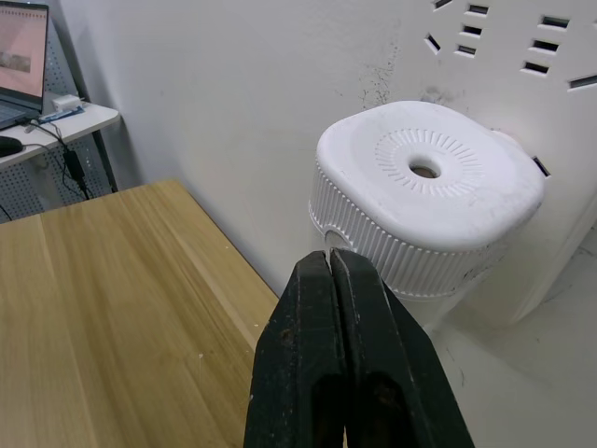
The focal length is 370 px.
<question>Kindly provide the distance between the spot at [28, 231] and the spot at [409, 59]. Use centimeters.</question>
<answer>53.1 centimeters</answer>
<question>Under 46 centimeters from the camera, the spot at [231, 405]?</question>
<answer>yes</answer>
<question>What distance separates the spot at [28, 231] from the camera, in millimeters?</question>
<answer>487 millimeters</answer>
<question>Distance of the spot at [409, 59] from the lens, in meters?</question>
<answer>0.154 meters</answer>
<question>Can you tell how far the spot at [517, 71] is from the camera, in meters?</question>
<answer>0.123 meters</answer>
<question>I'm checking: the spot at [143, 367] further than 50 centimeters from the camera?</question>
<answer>no</answer>
